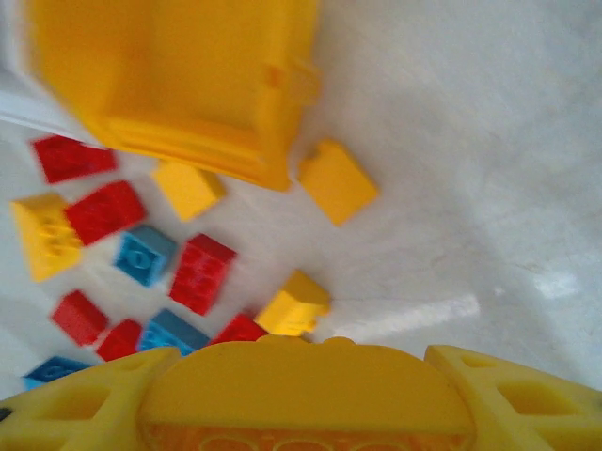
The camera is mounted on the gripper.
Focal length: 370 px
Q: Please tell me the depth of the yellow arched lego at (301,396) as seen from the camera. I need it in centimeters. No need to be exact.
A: 7 centimetres.
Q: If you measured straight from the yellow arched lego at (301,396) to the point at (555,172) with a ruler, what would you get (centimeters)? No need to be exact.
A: 19 centimetres.
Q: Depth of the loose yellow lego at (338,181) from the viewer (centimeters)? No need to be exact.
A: 21 centimetres.
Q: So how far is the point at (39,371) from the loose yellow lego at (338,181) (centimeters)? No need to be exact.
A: 32 centimetres.
